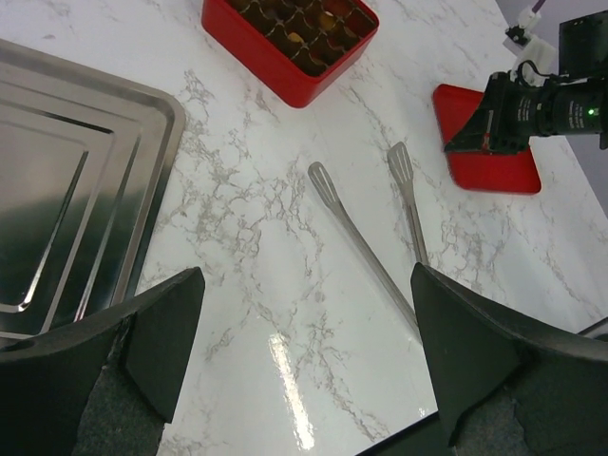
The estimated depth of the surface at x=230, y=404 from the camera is 36.1 centimeters.
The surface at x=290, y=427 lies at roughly 37.3 centimeters from the camera.
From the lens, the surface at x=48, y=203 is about 35.9 centimeters away.
